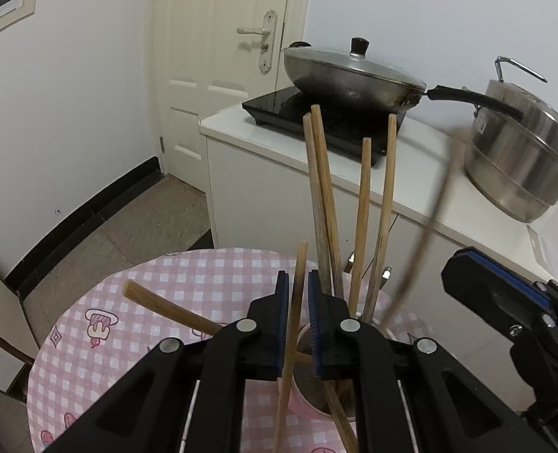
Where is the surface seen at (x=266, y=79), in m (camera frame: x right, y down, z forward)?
(-0.055, -0.542, 0.808)

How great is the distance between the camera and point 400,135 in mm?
511

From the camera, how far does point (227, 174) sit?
0.479m

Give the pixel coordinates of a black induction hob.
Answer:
[296, 112]

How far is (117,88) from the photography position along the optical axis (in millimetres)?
1005

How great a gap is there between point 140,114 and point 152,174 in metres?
0.432

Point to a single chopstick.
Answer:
(292, 329)

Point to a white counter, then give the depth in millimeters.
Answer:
(409, 160), 419 millimeters

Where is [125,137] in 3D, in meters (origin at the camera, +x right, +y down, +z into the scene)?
(-0.943, -0.521, 1.231)

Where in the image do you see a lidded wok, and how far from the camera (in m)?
(353, 80), 0.347 m

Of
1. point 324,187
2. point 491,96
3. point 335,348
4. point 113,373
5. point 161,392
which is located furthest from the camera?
point 491,96

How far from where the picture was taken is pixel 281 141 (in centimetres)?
41.1

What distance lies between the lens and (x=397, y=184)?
355 mm

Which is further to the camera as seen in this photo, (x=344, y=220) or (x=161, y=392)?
(x=344, y=220)

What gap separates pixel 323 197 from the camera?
13.6 cm

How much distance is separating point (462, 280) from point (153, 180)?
5.666ft

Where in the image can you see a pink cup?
[316, 408]

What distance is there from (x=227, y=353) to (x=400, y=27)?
2.627 feet

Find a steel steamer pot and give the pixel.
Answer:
(526, 156)

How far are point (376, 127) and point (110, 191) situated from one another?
1.523 metres

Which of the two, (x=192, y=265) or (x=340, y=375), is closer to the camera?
(x=340, y=375)

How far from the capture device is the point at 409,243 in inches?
13.86

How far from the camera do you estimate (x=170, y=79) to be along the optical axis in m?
1.053
